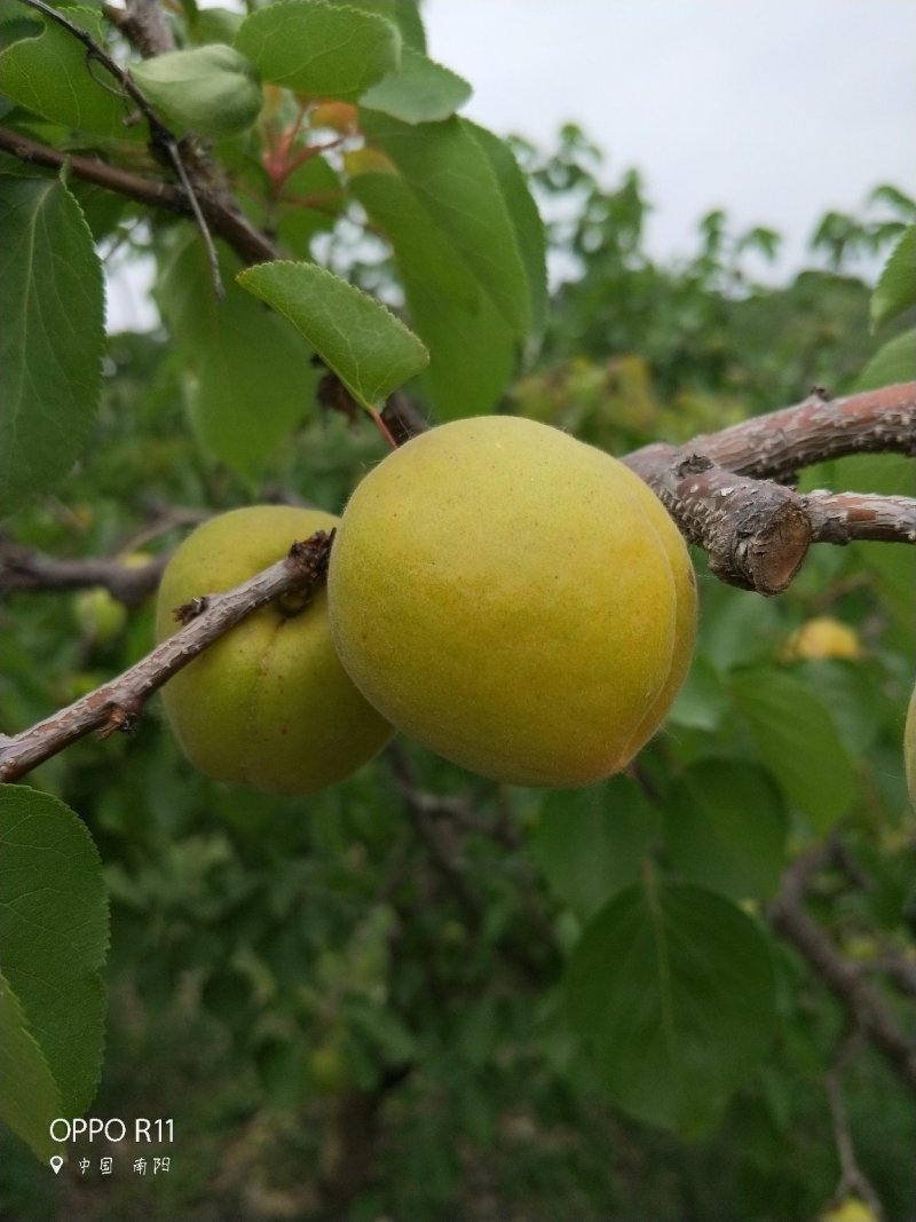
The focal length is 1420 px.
[INFO] the ripe yellow apricot located at (512, 599) grasp width: 48 mm
[INFO] estimated depth of the apricot fruit behind: 225 mm
[INFO] viewer distance to the ripe yellow apricot located at (512, 599): 192 mm
[INFO] the apricot fruit behind max extent: 46 mm
